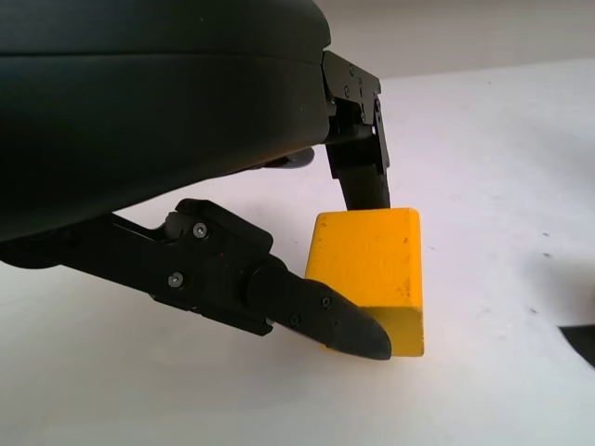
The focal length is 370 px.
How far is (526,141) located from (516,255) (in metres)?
0.15

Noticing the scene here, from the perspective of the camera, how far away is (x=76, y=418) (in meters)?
0.19

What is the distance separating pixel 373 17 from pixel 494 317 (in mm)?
427

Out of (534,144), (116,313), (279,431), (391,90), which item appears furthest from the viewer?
(391,90)

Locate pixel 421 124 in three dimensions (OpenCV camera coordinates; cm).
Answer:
(13.2, -10.1, 38.7)

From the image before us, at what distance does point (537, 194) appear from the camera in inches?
11.37

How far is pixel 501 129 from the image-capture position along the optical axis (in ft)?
1.18

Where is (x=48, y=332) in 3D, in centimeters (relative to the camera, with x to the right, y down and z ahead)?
(-16.3, 7.4, 23.7)

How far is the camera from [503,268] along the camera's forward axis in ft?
0.80

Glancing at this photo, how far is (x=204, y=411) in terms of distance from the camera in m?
0.19

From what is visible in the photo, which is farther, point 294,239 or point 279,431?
point 294,239

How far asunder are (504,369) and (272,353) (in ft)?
0.42

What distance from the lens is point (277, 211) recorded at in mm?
308

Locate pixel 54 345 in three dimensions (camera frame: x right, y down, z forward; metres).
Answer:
(-0.154, 0.079, 0.229)

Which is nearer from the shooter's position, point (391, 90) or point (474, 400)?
point (474, 400)

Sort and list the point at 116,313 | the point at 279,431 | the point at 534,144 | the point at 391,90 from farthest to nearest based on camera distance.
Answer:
the point at 391,90, the point at 534,144, the point at 116,313, the point at 279,431

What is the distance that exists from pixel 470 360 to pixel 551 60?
45.3 centimetres

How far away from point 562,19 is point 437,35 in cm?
16.5

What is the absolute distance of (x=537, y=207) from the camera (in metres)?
0.28

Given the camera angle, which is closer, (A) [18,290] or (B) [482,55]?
(A) [18,290]

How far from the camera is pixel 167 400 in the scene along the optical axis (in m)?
0.20

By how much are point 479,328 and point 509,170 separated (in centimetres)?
16.4

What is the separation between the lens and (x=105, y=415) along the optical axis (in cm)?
19.4
